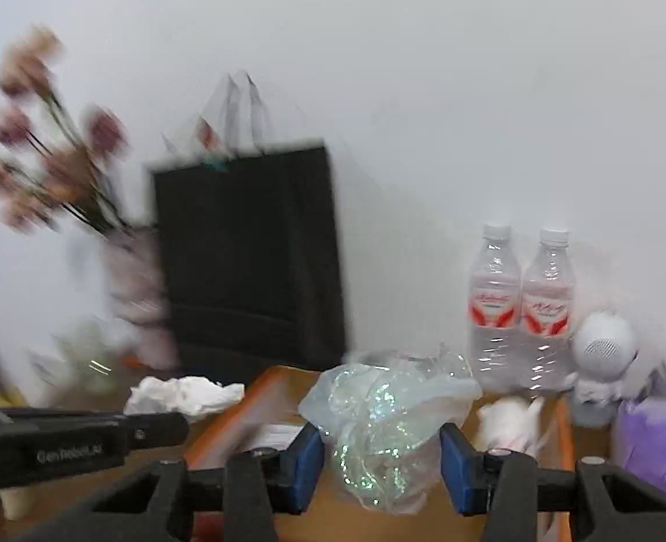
Question: Quick one: depth of pixel (458, 258)? Report lengths in centimeters. Tell me briefly.
Answer: Close to 52.0 centimeters.

Question: Guess how far pixel (140, 369) is from the lens. Report lengths in centimeters. Tell me briefly.
Answer: That's 68.5 centimeters.

Question: Which of these two is further from the camera: pixel (573, 332), pixel (512, 408)? Tell me briefly.
Answer: Pixel (573, 332), I'd say.

Question: From this vantage point, how far off is pixel (327, 232)? Report lengths in centimeters. Tell me briefly.
Answer: Looks like 55.0 centimeters.

Question: What's the spatial distance between pixel (542, 334) and pixel (573, 332)? Report lengths in centimeters. Tell me briefly.
Answer: About 4.8 centimeters apart.

